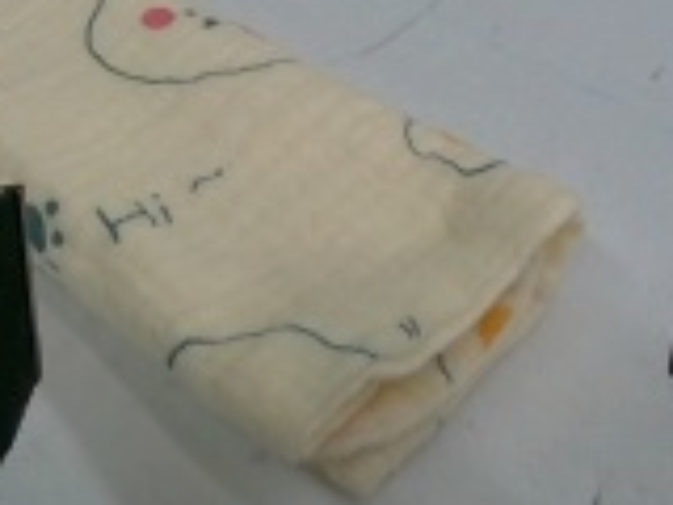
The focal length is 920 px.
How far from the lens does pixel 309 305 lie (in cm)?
14.5

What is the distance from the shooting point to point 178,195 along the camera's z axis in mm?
164

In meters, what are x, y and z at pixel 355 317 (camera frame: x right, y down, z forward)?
(0.003, 0.010, 0.142)

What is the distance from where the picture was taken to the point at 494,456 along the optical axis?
15.8cm

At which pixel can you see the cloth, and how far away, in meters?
(107,170), 0.168 meters

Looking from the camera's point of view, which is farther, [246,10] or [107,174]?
[246,10]

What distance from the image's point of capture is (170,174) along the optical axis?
168 millimetres

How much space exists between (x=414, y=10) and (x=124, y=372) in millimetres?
114

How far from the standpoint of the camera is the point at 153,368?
173 mm

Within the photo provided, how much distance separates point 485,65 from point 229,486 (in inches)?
4.40

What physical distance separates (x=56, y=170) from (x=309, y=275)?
5.4 cm

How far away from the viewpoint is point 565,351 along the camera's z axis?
168mm

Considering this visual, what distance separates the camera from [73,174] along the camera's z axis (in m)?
0.17

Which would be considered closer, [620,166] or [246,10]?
[620,166]

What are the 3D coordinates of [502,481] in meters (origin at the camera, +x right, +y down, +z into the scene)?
(0.027, 0.037, 0.155)

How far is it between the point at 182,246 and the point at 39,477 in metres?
0.05

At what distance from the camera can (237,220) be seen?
0.530 ft

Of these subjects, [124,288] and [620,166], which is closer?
[124,288]
